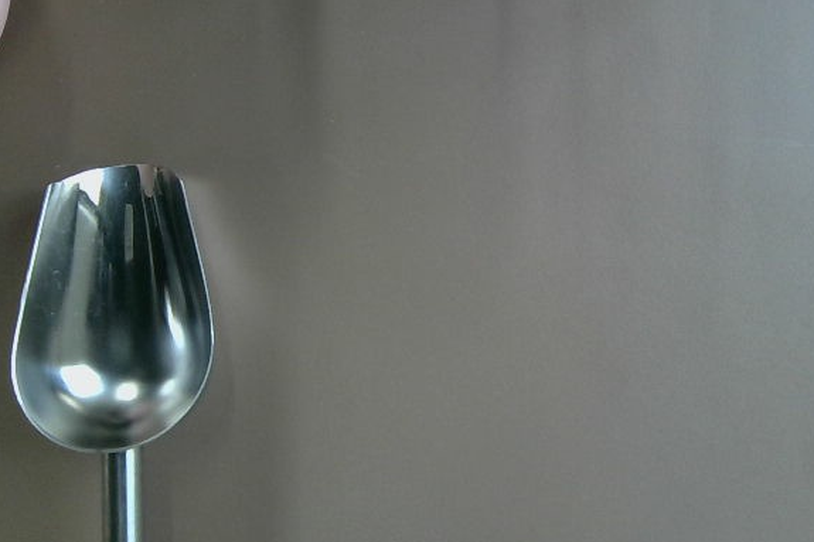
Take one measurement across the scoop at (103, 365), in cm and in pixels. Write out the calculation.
Actual size ≈ 9.5 cm
Edge pixels: (13, 347), (204, 385)
Apparent size = √((204 - 13)² + (385 - 347)²) = 195 px
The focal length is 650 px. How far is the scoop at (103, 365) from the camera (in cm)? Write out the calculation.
Depth = focal length × actual size / apparent size = 650 × 9.5 / 195 = 31.7 cm
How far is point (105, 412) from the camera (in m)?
0.329
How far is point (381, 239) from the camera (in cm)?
37.2
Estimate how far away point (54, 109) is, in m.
0.358
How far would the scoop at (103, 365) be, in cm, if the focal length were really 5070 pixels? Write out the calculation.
Depth = focal length × actual size / apparent size = 5070 × 9.5 / 195 = 247.0 cm
